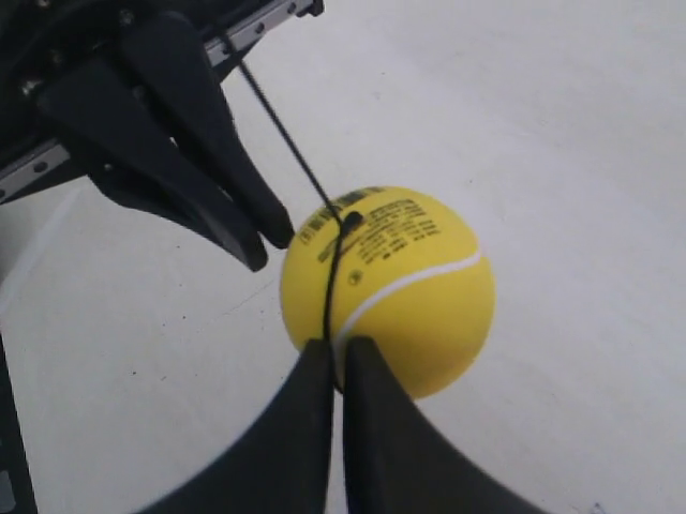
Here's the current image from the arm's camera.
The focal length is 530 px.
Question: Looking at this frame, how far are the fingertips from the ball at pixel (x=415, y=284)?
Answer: 2.8 centimetres

